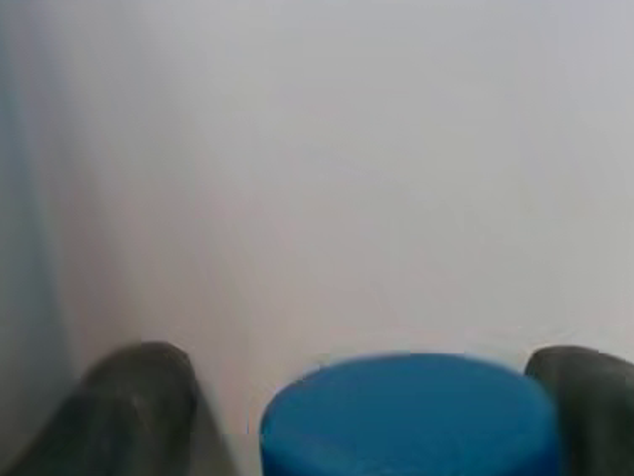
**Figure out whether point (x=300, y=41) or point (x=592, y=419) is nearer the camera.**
point (x=592, y=419)

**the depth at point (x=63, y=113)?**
about 9.3 centimeters

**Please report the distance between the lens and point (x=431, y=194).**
about 10.1 centimeters

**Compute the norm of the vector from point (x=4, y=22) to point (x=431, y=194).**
about 6.2 centimeters

